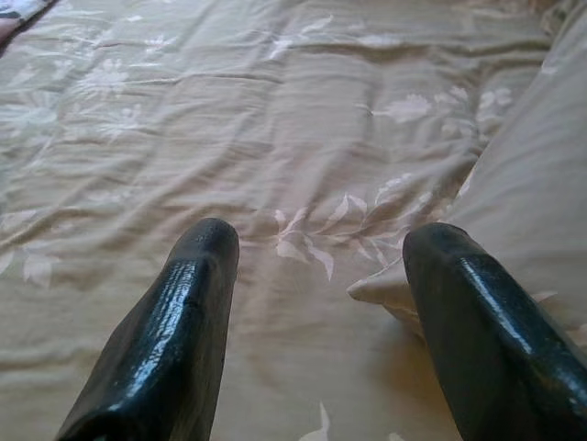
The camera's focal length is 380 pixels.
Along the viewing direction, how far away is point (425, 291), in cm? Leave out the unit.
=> 9.3
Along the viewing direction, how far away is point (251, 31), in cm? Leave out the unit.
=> 60.0
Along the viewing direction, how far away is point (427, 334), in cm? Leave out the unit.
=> 9.4
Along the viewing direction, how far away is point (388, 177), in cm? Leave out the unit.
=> 42.8
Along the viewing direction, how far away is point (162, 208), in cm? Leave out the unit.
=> 40.1
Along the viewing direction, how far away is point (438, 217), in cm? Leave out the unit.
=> 39.2
